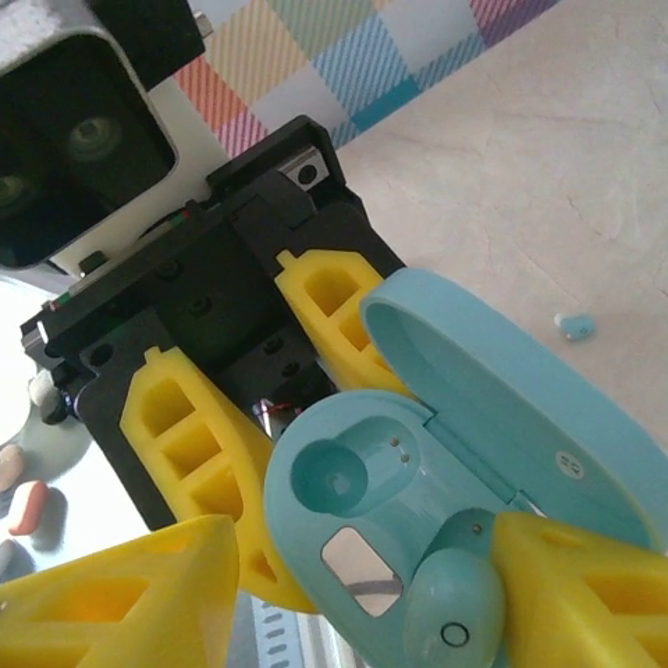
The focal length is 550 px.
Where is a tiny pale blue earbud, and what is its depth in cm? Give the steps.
Location: (576, 327)
Edges: (557, 327), (594, 327)
Apparent span = 594 - 557 = 37 px
True span ≈ 2.5 cm
Depth = focal length · true span / apparent span = 550 · 2.5 / 37 = 37.2 cm
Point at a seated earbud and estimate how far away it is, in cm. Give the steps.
Location: (455, 592)
Edges: (408, 608), (504, 608)
Apparent span = 504 - 408 = 96 px
True span ≈ 1.4 cm
Depth = focal length · true span / apparent span = 550 · 1.4 / 96 = 8.0 cm
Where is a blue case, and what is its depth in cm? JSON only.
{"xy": [505, 432], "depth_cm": 9.5}
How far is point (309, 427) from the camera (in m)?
0.107
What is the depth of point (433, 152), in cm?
54.8
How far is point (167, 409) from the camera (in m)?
0.118
